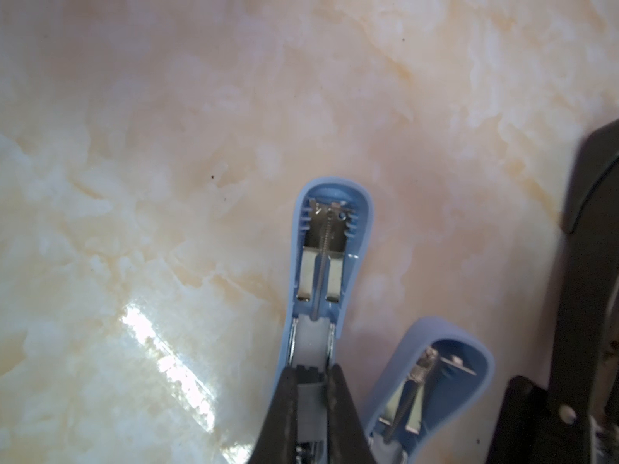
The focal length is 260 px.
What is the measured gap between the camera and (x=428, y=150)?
0.136 m

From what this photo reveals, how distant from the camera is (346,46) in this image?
13.8cm

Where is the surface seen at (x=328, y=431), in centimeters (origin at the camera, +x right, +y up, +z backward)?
(0.5, -5.0, -7.0)

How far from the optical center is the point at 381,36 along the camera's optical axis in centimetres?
14.1

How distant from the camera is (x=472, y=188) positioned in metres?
0.137

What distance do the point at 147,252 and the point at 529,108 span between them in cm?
21.1

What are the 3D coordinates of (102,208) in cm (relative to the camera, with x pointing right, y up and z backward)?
(-9.2, 1.0, -11.5)

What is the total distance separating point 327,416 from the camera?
0.075m

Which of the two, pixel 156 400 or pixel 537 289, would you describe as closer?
pixel 156 400

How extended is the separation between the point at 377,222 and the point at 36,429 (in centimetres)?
16.5

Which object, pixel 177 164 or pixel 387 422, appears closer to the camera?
pixel 387 422

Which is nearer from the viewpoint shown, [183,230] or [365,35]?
[183,230]

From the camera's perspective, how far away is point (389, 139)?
5.30 inches

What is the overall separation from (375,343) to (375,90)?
120 millimetres

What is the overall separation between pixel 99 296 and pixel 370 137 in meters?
0.142

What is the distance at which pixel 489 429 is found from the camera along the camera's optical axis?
0.123 meters

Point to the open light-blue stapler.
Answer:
(335, 209)

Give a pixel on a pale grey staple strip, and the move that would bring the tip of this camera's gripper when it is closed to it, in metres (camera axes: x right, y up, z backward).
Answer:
[311,401], offset (0.002, -0.001, 0.010)

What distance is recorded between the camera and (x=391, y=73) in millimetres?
139
